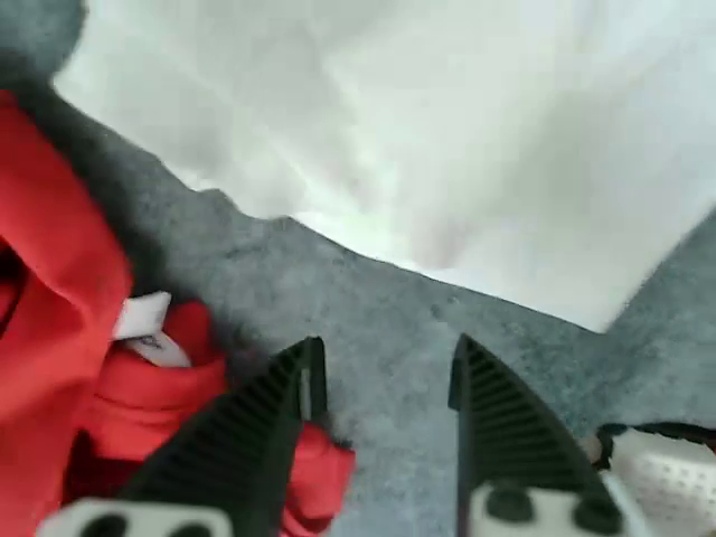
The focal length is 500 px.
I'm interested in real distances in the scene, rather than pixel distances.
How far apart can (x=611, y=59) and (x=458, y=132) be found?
4.9 cm

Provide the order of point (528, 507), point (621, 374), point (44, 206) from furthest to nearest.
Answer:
point (621, 374), point (44, 206), point (528, 507)

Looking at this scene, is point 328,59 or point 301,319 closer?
point 328,59

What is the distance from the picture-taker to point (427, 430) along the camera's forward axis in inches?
8.60

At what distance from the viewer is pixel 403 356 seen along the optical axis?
0.198 meters

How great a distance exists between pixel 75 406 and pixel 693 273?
0.218 m

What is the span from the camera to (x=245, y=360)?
0.624ft

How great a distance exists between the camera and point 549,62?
149mm

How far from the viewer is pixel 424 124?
15.4 centimetres

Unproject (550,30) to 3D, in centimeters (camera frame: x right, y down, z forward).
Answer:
(5.6, -6.8, 14.5)

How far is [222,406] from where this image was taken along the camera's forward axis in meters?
0.101

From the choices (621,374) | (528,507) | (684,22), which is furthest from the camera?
(621,374)

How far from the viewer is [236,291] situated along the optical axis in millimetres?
175

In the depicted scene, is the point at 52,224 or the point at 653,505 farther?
the point at 653,505

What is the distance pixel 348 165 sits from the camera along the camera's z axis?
0.156 metres

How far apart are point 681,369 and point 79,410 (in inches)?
9.17

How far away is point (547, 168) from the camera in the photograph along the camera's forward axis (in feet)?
0.543

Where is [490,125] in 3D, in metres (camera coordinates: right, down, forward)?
(0.041, -0.045, 0.156)

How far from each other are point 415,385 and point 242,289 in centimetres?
8.2

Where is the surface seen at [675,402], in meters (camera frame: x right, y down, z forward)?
(0.145, 0.060, 0.230)

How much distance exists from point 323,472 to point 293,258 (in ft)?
0.298

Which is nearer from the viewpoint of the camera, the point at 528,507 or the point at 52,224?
the point at 528,507

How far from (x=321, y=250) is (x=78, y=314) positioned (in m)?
0.074
